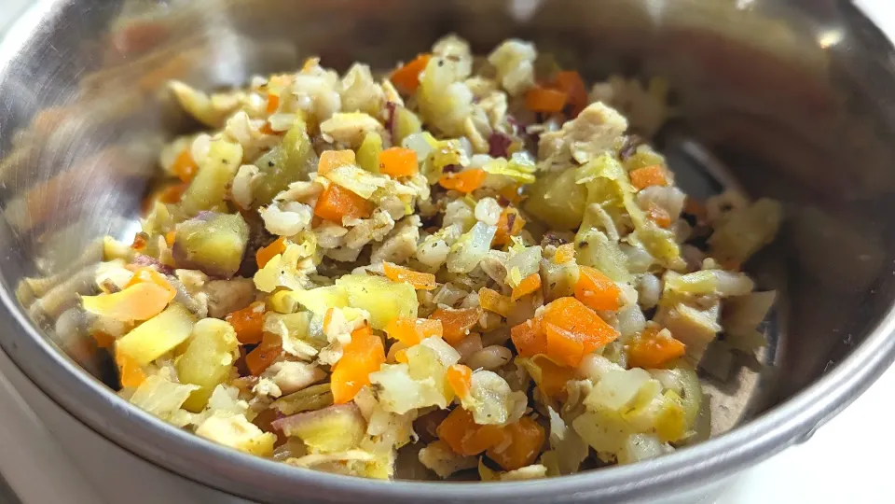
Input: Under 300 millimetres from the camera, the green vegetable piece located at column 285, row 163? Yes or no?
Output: Yes.
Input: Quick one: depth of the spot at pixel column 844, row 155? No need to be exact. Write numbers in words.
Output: One hundred eighty-two millimetres.
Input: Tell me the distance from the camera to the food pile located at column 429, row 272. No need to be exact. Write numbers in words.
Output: One hundred seventy millimetres.
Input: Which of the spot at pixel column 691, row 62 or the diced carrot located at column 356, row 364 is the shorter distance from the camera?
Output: The diced carrot located at column 356, row 364.
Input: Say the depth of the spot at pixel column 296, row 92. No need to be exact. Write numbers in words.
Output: One hundred eighty-three millimetres.
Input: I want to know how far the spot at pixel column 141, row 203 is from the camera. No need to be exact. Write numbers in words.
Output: One hundred ninety-nine millimetres.
